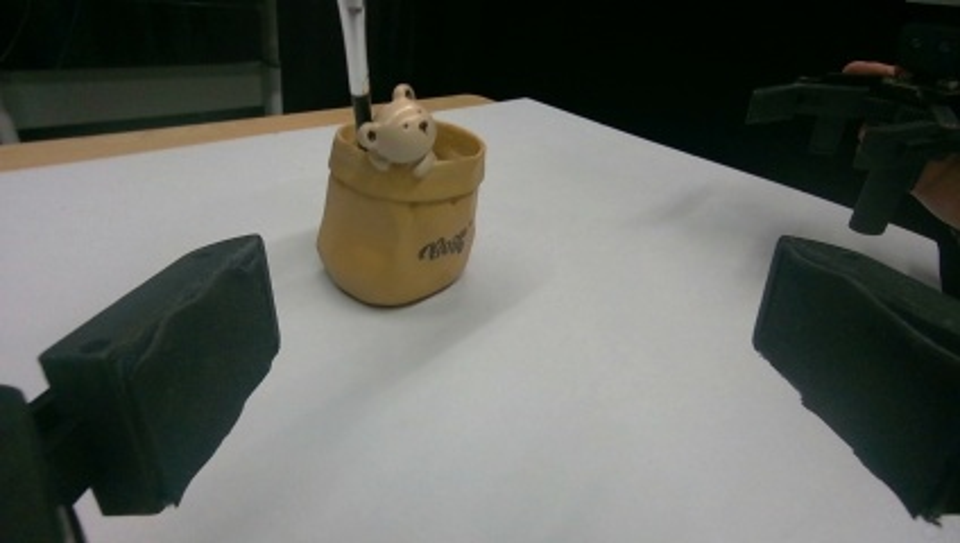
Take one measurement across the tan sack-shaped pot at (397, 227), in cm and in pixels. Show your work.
Real size ≈ 7.4 cm
Edge pixels: (327, 201), (473, 223)
Size in pixels = √((473 − 327)² + (223 − 201)²) = 148 px
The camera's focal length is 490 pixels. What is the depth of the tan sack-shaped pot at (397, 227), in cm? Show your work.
Distance from the camera = focal length × real size / size in pixels = 490 × 7.4 / 148 = 24.5 cm
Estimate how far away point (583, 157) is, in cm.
53.0
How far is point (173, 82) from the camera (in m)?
1.518
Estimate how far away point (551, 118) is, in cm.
65.2
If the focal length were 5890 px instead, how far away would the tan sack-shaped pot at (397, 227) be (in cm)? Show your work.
Distance from the camera = focal length × real size / size in pixels = 5890 × 7.4 / 148 = 294.5 cm
